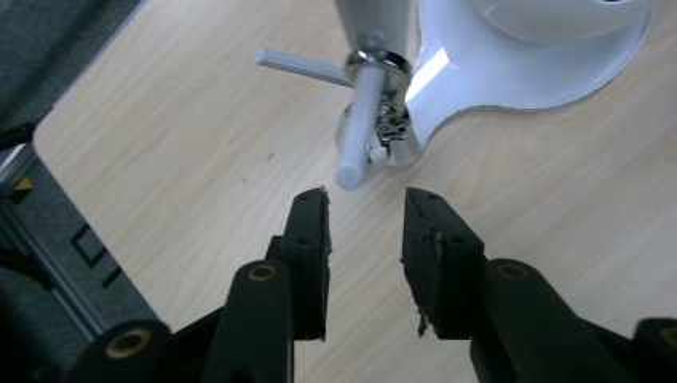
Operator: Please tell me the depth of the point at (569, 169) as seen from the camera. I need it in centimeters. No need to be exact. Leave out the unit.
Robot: 27
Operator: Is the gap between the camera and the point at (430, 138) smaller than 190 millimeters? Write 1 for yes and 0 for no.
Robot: 0
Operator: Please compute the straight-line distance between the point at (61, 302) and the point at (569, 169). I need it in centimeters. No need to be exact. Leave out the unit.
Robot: 117
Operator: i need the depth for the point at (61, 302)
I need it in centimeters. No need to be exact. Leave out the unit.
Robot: 92
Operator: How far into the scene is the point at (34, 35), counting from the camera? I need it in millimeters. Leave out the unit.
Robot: 1043
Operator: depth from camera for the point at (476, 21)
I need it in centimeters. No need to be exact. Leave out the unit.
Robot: 28
